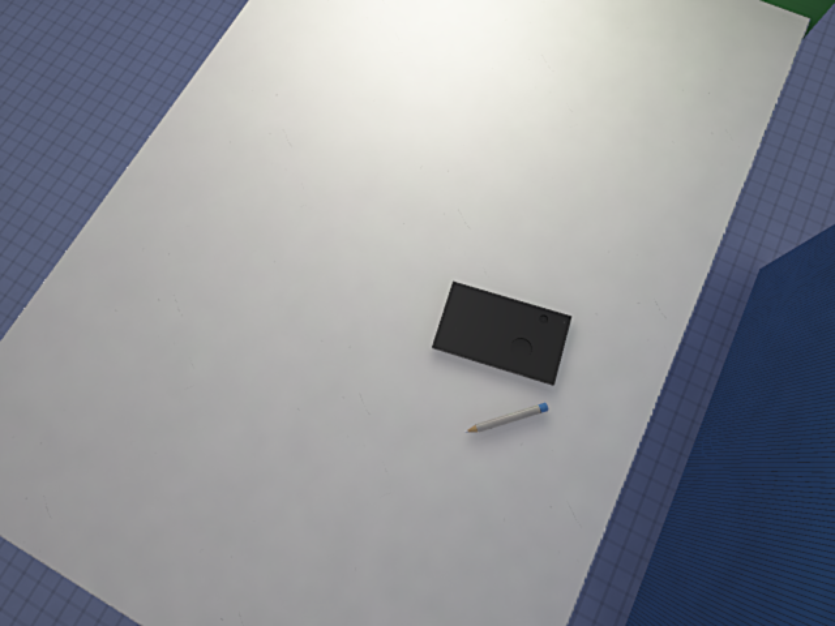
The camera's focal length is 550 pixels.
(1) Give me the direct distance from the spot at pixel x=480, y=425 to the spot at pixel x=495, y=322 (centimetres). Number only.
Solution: 12.2
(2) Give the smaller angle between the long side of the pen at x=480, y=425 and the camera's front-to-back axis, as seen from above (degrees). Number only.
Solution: 78
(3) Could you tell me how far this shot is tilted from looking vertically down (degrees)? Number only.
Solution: 16
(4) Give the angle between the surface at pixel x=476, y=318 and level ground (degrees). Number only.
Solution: 0
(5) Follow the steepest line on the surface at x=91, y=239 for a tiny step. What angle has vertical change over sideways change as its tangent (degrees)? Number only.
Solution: 0
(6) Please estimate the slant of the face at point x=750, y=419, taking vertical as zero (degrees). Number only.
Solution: 0
